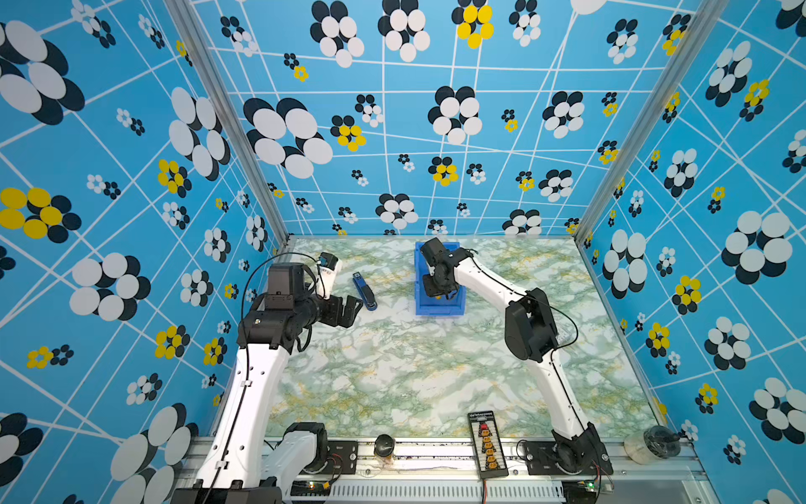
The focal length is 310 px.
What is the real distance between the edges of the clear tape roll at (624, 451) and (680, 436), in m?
0.14
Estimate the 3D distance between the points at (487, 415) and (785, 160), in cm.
79.7
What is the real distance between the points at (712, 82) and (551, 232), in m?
0.62
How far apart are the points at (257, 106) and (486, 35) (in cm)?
64.2
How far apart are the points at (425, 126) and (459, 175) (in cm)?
22.2
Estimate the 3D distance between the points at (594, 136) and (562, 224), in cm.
36.0
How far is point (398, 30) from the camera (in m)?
0.76
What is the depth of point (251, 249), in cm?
105.7
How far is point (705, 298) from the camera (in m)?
0.73
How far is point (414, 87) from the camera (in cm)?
84.8
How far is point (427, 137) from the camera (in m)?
0.96
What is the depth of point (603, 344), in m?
0.94
